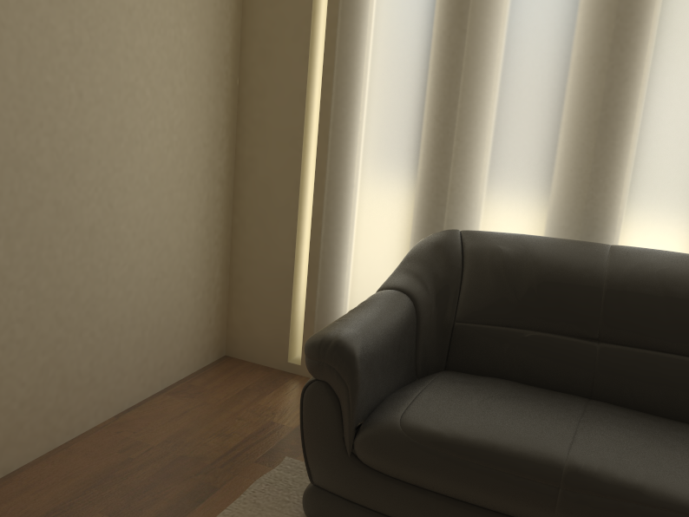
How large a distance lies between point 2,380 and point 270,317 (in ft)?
4.47

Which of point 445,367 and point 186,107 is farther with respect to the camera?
point 186,107

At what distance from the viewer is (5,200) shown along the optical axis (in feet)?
7.99

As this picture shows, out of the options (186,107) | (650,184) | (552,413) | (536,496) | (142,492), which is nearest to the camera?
(536,496)

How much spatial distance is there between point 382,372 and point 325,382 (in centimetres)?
20

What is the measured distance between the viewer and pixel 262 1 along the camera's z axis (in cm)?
336

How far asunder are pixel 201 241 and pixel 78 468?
114 cm

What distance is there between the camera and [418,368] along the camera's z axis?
2.79m

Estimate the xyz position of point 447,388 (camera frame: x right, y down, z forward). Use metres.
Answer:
(0.34, 0.43, 2.53)

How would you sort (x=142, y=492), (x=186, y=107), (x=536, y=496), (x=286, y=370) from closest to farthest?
(x=536, y=496), (x=142, y=492), (x=186, y=107), (x=286, y=370)

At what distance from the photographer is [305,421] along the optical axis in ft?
7.98

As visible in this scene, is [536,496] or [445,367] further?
[445,367]

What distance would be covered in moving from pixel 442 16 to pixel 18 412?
2.14 meters

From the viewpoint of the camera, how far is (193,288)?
136 inches

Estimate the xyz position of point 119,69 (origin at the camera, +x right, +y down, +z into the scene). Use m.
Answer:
(-0.81, -0.68, 2.78)

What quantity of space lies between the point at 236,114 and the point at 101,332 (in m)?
1.18

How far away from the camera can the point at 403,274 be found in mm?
2889

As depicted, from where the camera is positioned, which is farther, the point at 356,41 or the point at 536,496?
the point at 356,41

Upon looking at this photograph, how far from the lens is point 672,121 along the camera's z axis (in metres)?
2.74

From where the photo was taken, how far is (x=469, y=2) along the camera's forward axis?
9.74ft

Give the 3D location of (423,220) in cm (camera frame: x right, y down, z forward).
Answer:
(33, -16, 322)

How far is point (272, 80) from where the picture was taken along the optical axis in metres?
3.42

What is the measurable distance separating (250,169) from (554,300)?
5.18ft
